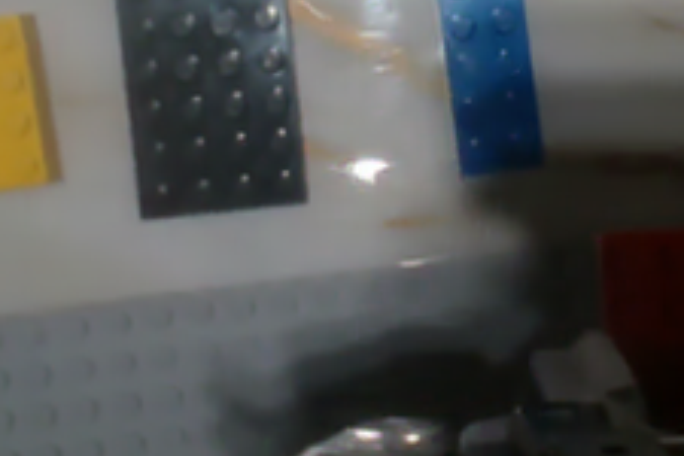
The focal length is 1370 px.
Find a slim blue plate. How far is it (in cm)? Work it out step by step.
Position in the image: (487, 38)
Edges: (443, 49), (528, 38)
Size in pixels = √((528 - 443)² + (49 - 38)²) = 86 px
Physical size ≈ 1.6 cm
Distance from the camera = focal length × physical size / size in pixels = 1370 × 1.6 / 86 = 25.5 cm
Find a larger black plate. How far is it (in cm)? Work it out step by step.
Position in the image: (208, 47)
Edges: (122, 52), (289, 35)
Size in pixels = √((289 - 122)² + (52 - 35)²) = 168 px
Physical size ≈ 3.2 cm
Distance from the camera = focal length × physical size / size in pixels = 1370 × 3.2 / 168 = 26.1 cm
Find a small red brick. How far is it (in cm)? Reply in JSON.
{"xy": [658, 287], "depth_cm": 21.2}
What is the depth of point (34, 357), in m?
0.264
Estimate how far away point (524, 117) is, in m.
0.259
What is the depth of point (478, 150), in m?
0.260
